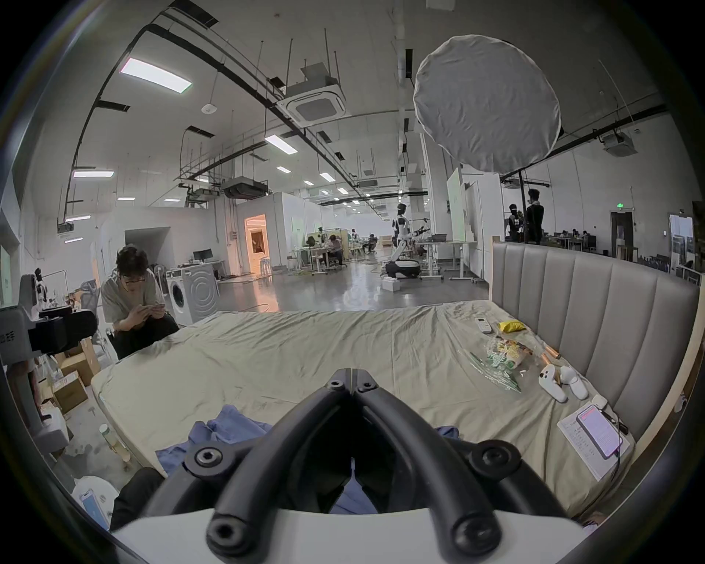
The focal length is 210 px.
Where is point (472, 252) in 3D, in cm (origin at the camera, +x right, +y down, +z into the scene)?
(245.6, -61.2, 380.2)

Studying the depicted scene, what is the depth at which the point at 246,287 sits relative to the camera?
527.6 cm

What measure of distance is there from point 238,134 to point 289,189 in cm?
312.6

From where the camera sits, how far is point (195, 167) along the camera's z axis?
231.30 inches

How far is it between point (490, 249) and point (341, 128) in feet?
25.16

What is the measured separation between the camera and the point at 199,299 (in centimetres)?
240.9

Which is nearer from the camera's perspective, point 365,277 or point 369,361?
point 369,361

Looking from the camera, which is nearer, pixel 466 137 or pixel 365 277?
pixel 466 137

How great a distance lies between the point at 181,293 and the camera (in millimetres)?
2251

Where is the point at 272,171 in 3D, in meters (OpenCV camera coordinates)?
(-3.319, -4.598, 7.447)

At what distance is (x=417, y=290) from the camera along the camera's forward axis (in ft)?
10.71

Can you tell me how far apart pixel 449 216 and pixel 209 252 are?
28.403ft

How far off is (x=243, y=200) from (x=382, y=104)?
639.3cm

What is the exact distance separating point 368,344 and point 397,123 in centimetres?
801.3

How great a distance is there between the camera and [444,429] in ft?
1.17

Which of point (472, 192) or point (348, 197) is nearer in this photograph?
point (472, 192)

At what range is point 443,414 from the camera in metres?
0.41

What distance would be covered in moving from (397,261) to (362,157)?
6.27 meters

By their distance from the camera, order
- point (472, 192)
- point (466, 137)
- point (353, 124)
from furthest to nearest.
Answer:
point (353, 124)
point (472, 192)
point (466, 137)

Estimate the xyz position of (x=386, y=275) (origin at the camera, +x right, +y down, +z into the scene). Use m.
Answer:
(0.771, -0.143, 4.663)

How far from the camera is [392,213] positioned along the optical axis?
771.2cm

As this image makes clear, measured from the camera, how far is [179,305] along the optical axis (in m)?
2.33

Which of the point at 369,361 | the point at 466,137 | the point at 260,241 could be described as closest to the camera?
the point at 369,361
